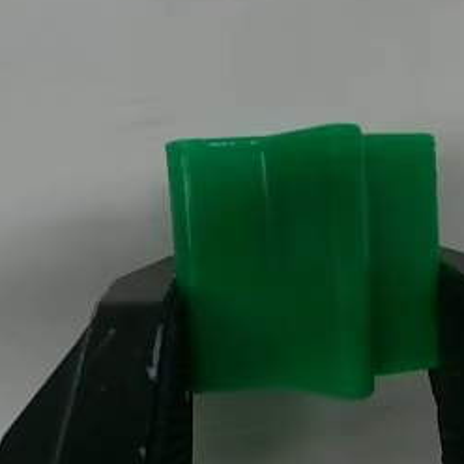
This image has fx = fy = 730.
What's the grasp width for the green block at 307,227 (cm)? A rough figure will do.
Around 3 centimetres across.
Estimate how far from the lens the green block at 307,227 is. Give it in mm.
Maybe 81 millimetres.
